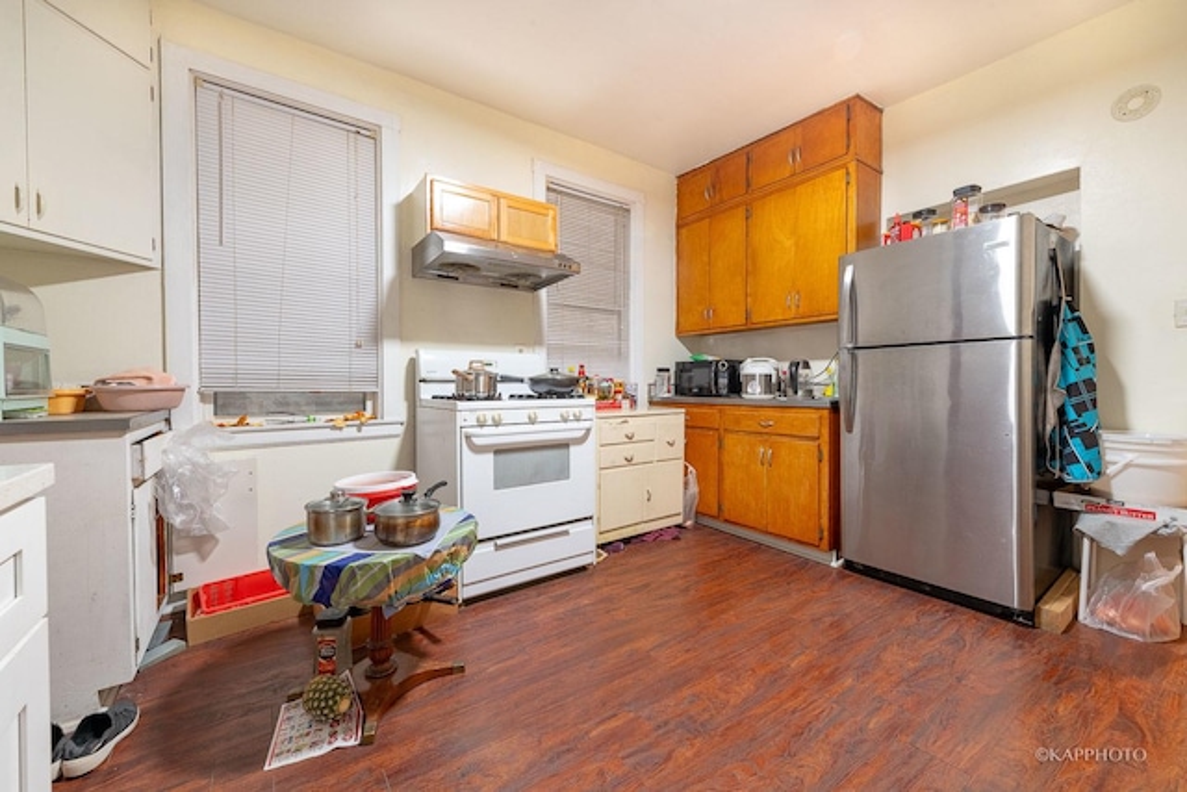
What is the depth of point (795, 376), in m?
3.330
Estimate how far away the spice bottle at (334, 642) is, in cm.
156.9
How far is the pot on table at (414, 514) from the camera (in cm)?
144.0
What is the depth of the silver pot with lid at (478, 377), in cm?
256.4
